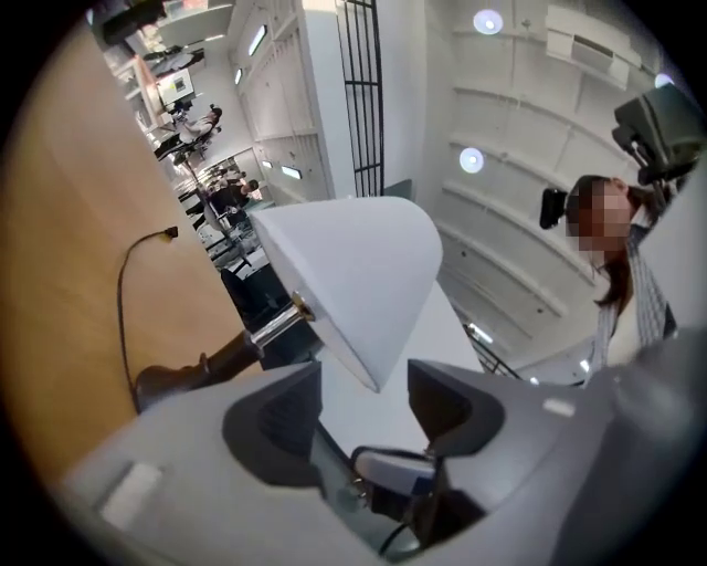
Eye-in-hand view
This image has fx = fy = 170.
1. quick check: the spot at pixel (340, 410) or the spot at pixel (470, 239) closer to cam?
The spot at pixel (340, 410).
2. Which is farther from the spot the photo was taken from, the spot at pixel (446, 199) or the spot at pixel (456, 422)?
The spot at pixel (446, 199).
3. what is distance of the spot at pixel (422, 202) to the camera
4.44 meters.
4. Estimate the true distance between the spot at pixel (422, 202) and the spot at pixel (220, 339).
5.27 meters.
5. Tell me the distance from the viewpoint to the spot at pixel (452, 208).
4.23 meters.
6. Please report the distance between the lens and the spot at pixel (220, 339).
0.29 meters.
